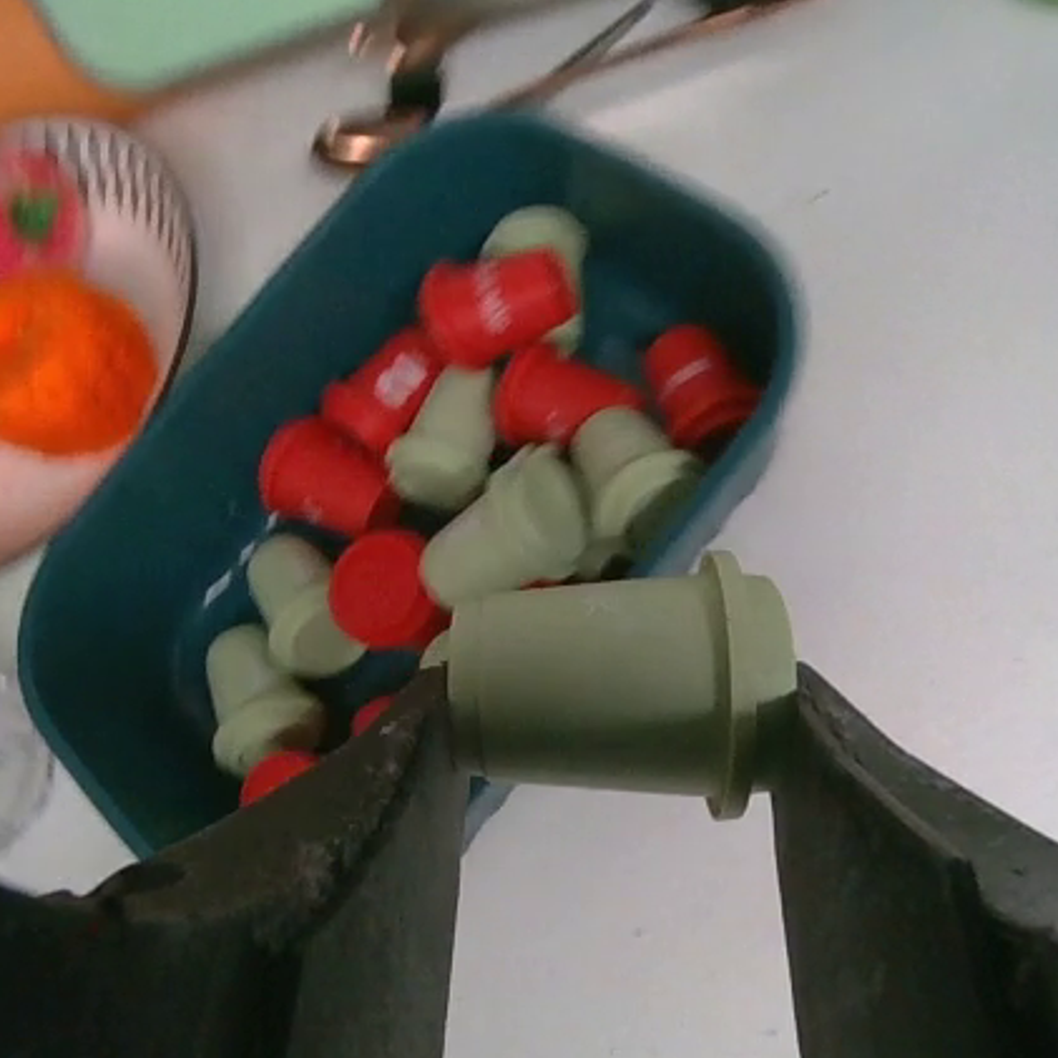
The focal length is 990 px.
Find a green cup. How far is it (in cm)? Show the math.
Position in the image: (652, 682)
Edge pixels: (448, 686), (795, 686)
Apparent size = 795 − 448 = 347 px
Actual size ≈ 4.5 cm
Depth = focal length × actual size ÷ apparent size = 990 × 4.5 ÷ 347 = 12.8 cm
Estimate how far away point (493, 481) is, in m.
0.292
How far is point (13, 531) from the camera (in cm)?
38.7
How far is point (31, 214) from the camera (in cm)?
38.8
